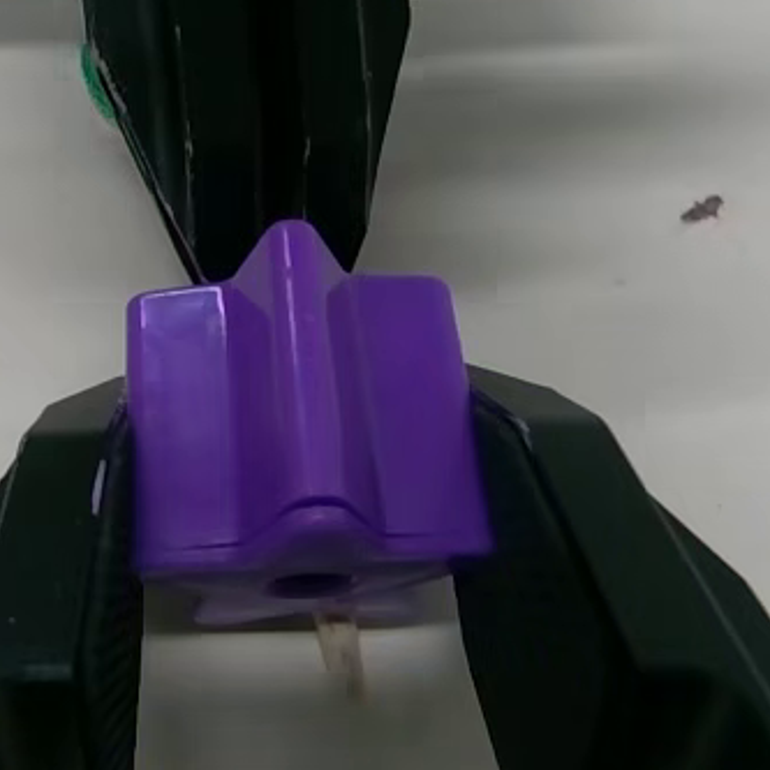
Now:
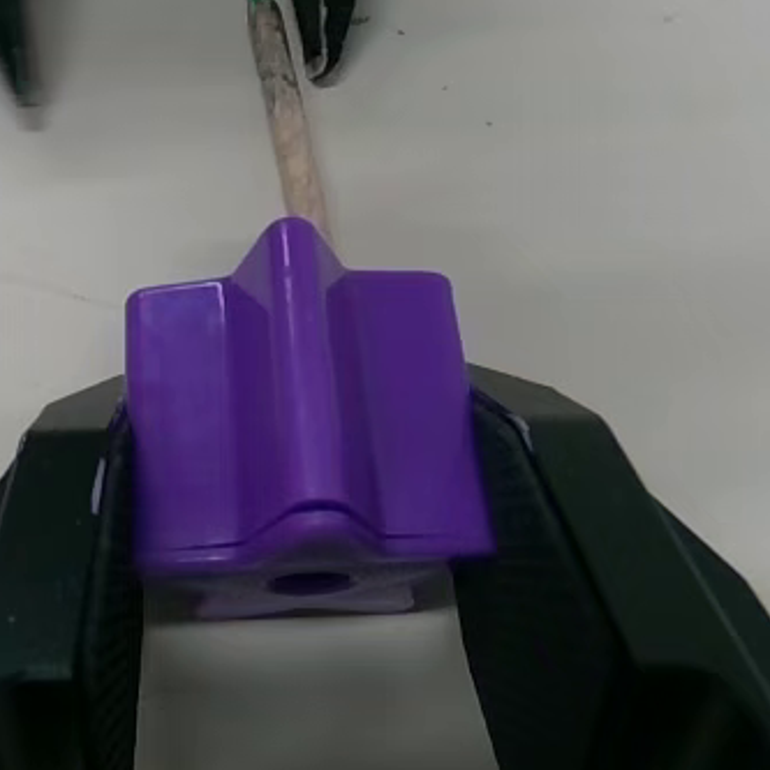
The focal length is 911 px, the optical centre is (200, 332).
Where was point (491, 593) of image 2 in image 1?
on the gripper
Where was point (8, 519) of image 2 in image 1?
on the gripper
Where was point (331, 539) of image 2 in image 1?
on the gripper
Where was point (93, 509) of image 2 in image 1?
on the gripper
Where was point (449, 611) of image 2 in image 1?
on the gripper
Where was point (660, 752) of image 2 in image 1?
on the gripper
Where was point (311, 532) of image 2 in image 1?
on the gripper
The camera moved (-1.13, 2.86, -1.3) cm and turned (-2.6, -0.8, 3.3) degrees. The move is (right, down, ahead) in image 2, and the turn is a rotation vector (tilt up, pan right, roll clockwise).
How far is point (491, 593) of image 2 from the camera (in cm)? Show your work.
Same point in image 1: it moves with the camera, so can't triangulate
Depth by eye ≈ 7.6 cm
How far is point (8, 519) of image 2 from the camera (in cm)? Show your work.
Same point in image 1: it moves with the camera, so can't triangulate
Depth by eye ≈ 6.8 cm
